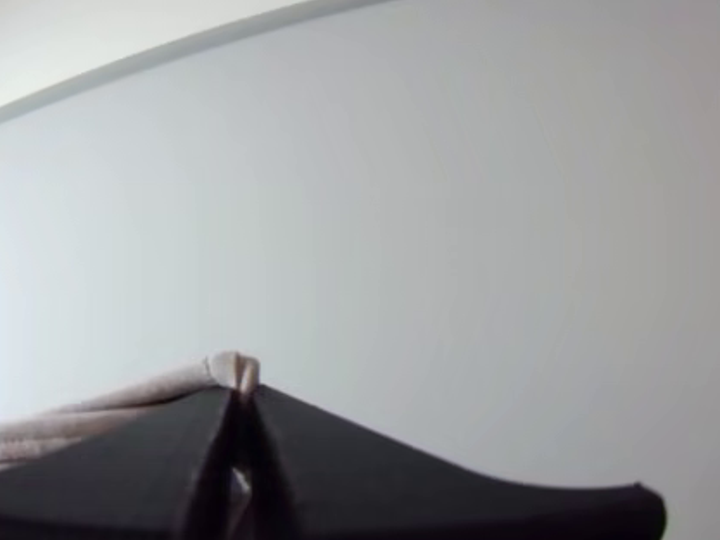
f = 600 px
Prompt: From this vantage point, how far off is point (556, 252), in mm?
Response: 679 mm

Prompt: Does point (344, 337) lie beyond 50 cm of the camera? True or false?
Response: true

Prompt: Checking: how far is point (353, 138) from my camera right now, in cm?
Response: 75.5 cm

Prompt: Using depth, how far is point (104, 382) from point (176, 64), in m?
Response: 0.486 m

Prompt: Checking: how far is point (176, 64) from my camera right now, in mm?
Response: 835 mm

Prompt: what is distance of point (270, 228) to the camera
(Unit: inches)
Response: 29.5 in

